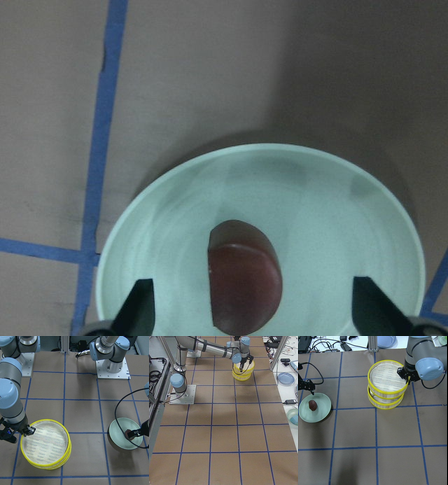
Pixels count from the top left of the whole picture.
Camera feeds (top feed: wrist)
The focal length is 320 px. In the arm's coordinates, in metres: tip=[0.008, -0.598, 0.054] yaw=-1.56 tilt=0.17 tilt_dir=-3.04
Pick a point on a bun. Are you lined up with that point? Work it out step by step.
Bun: at (245, 276)
Going straight down, the gripper lands at: (248, 268)
Error right in the image ≈ -0.002 m
Error up in the image ≈ -0.005 m
Image right, in the arm's axes = (cos(yaw), sin(yaw)) = (cos(-1.56), sin(-1.56)) = (0.011, -1.000)
Image up, in the arm's axes = (-sin(yaw), cos(yaw)) = (1.000, 0.011)
Move = error right * image right + error up * image up = -0.002 * (0.011, -1.000) + (-0.005) * (1.000, 0.011) = (-0.005, 0.002) m
New position = tip + move = (0.008, -0.598) + (-0.005, 0.002) = (0.003, -0.596) m
Length of the move = sqrt((-0.005)^2 + 0.002^2) = 0.005 m
Lined up (within 0.02 m)? 0.005 < 0.02, so yes
